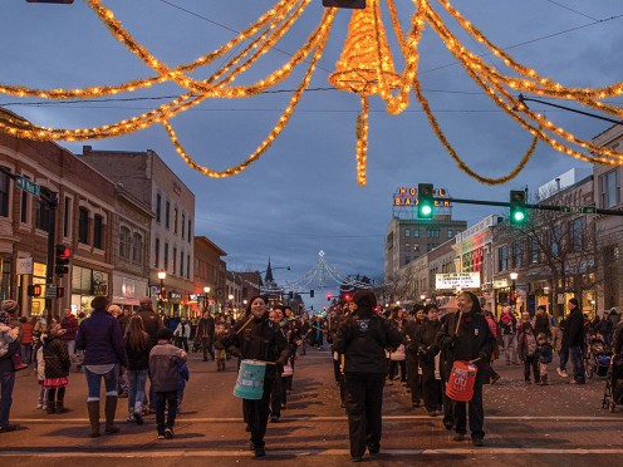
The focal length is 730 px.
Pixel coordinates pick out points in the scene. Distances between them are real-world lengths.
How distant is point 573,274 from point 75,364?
1067 inches

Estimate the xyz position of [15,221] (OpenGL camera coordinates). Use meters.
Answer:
(-11.80, 0.48, -29.66)

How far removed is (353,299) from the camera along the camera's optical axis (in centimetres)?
900

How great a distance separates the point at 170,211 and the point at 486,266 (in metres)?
29.0

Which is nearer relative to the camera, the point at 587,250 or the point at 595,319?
the point at 595,319

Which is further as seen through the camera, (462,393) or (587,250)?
(587,250)

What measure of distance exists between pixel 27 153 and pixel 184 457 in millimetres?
24697

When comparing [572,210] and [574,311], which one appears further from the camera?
[572,210]

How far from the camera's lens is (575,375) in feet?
54.8

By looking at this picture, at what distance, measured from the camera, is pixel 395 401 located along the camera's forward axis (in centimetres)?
1399

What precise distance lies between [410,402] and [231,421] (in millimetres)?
3860

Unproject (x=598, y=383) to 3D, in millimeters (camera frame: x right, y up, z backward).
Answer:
(6762, -3538, -16816)

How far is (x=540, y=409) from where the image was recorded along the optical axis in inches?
485

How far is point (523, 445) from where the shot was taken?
901 centimetres

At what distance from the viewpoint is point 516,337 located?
83.7 feet

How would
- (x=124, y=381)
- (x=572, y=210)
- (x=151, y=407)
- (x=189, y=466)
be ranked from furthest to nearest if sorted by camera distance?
(x=572, y=210)
(x=124, y=381)
(x=151, y=407)
(x=189, y=466)

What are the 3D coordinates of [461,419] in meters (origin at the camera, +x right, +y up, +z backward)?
(1.94, -2.41, -9.32)

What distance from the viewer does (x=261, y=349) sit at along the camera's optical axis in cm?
944

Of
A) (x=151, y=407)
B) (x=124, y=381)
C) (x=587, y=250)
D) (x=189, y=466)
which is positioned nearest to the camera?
(x=189, y=466)

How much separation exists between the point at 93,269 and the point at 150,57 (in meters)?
31.3

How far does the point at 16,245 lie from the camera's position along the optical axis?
97.0ft

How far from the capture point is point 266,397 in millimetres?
9030

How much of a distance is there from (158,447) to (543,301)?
4584 centimetres
